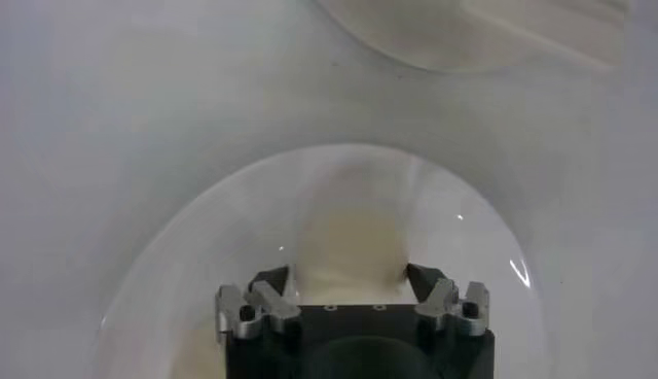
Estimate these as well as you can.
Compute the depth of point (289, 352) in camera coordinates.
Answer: I'd estimate 13.6 centimeters.
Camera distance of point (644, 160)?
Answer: The depth is 32.6 centimeters.
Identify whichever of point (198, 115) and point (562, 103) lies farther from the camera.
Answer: Point (562, 103) is farther.
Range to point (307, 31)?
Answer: I'd say 24.2 centimeters.
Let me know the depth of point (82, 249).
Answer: 20.5 centimeters from the camera.
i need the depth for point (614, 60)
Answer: 31.7 centimeters or so.
